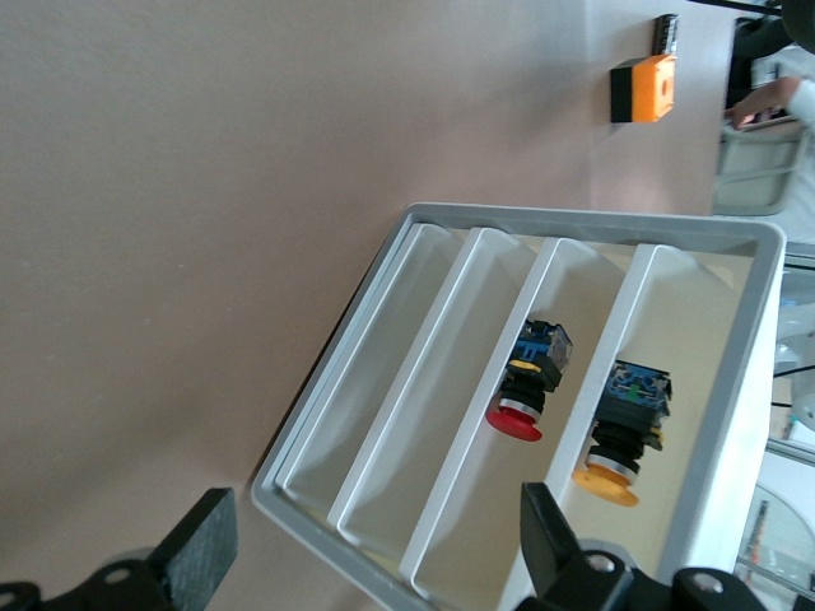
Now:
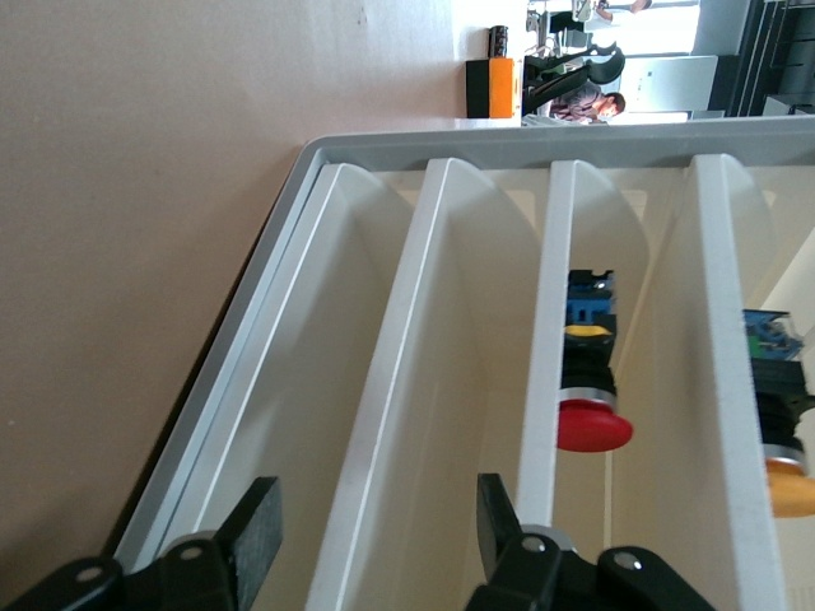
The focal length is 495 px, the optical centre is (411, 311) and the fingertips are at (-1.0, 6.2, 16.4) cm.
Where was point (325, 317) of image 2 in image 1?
[406, 323]
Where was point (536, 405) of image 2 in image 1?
[474, 406]
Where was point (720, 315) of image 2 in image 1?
[593, 370]
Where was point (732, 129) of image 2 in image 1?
[672, 226]
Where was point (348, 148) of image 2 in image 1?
[427, 214]
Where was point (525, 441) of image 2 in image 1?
[463, 426]
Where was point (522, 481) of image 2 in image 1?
[454, 447]
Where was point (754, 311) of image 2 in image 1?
[645, 367]
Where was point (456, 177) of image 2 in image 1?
[488, 241]
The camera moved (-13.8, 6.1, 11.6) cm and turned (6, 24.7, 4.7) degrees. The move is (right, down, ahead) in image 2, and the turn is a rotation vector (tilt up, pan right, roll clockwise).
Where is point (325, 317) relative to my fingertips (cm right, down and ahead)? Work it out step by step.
Same point in image 1: (406, 323)
Lens distortion: small
Without the rotation = (406, 323) rotated by (-6, -24.7, -4.7) degrees = (180, 390)
Disparity in x = 180 - 325 = -145 px
Pixels from centre = 180 - 411 = -231 px
Depth = (focal length * move right - pixels from centre * move ahead) / disparity = (495 * (-13.8) - (-231) * 11.6) / (-145) = (-6831 - (-2679.6)) / (-145) = -4151.4 / (-145) = 28.6 cm
Right of the camera = (x - centre x) * depth / focal length = (325 - 411) * 28.6 / 495 = -5.0 cm
Down from the camera = (y - centre y) * depth / focal length = (317 - 311) * 28.6 / 495 = 0.3 cm
From the fingertips = (right, down, depth) - fingertips = (-5.0, 0.3, 28.6) - (-1.0, 6.2, 16.4) = (-4.0, -5.9, 12.2) cm
Between the fingers? no
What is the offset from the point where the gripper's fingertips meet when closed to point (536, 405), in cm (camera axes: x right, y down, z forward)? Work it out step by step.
Same point in image 1: (474, 406)
Lens distortion: small
Without the rotation = (474, 406) rotated by (-6, -24.7, -4.7) degrees = (265, 470)
Disparity in x = 265 - 536 = -271 px
Pixels from centre = 265 - 411 = -146 px
Depth = (focal length * move right - pixels from centre * move ahead) / disparity = (495 * (-13.8) - (-146) * 11.6) / (-271) = (-6831 - (-1693.6)) / (-271) = -5137.4 / (-271) = 19.0 cm
Right of the camera = (x - centre x) * depth / focal length = (536 - 411) * 19.0 / 495 = 4.8 cm
Down from the camera = (y - centre y) * depth / focal length = (405 - 311) * 19.0 / 495 = 3.6 cm
From the fingertips = (right, down, depth) - fingertips = (4.8, 3.6, 19.0) - (-1.0, 6.2, 16.4) = (5.8, -2.6, 2.6) cm
Between the fingers? no
